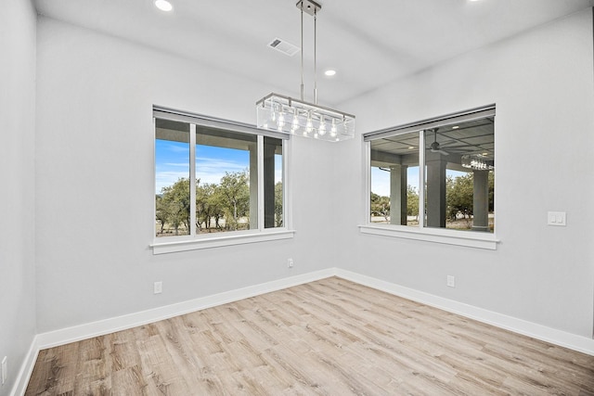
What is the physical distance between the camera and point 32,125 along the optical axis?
2350 millimetres

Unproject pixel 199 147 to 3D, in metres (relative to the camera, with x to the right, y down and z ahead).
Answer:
(-1.19, -0.61, 3.46)

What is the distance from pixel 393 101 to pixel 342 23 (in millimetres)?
1607

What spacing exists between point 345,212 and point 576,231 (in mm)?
2652

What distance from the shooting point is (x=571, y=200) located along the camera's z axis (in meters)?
2.46

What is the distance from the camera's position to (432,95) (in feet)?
11.3

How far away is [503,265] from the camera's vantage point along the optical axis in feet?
9.37

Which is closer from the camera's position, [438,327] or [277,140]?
[438,327]

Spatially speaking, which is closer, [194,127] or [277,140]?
[194,127]

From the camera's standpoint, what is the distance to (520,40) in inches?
107

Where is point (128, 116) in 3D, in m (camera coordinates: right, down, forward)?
(-1.70, -0.82, 2.87)

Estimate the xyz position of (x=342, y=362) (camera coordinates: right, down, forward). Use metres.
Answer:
(0.37, 1.31, 2.27)

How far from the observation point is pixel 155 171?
313cm

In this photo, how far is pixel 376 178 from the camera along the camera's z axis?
171 inches

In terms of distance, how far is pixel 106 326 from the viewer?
272 cm

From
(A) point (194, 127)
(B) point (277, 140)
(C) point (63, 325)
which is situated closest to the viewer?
(C) point (63, 325)

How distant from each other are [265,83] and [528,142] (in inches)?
120

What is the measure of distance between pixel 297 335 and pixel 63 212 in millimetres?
2398

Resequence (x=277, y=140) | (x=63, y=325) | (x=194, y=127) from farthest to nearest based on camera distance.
(x=277, y=140), (x=194, y=127), (x=63, y=325)

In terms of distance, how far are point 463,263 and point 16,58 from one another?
167 inches

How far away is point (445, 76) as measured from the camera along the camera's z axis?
130 inches

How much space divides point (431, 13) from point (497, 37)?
2.91 ft
